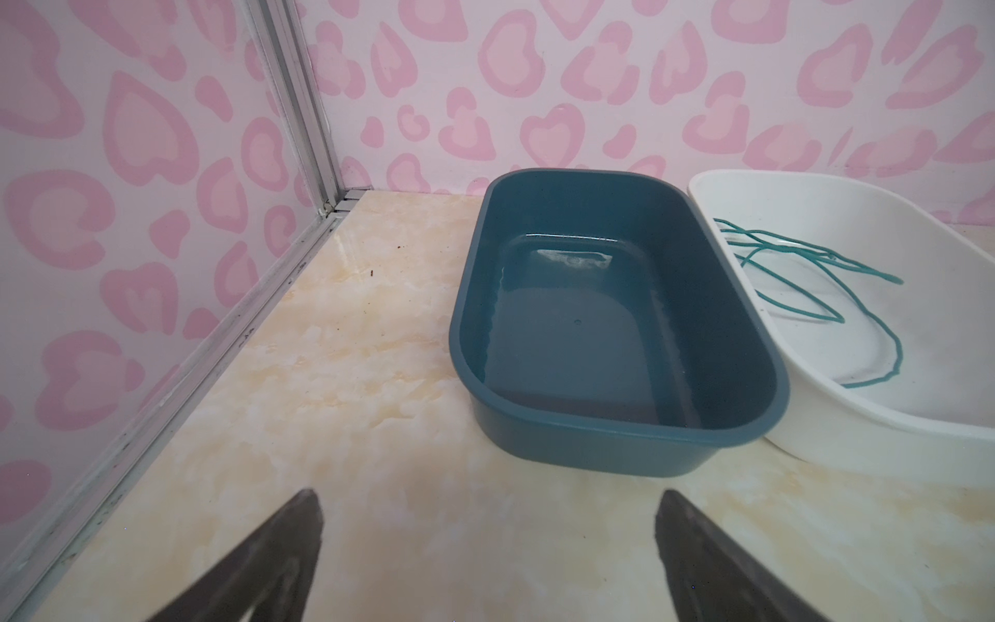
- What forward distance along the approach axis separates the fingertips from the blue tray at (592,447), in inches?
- 2.3 in
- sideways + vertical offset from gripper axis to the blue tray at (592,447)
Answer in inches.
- right 2.1 in; down 1.6 in
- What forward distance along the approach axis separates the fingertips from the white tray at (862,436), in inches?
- 2.2 in
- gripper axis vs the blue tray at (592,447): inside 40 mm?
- no
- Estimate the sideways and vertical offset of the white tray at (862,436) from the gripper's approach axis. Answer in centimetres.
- right 17.7 cm; down 3.3 cm
